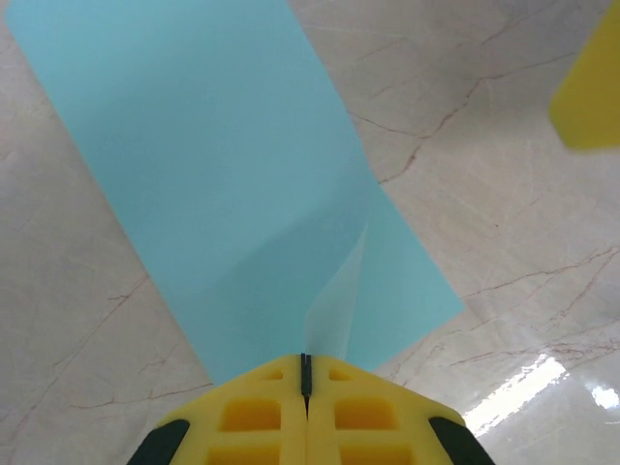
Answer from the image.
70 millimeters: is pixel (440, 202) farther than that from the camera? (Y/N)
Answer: Y
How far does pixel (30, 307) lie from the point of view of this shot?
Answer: Around 150 millimeters
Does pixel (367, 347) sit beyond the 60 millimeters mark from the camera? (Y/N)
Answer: Y
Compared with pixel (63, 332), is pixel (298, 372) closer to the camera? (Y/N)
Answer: Y
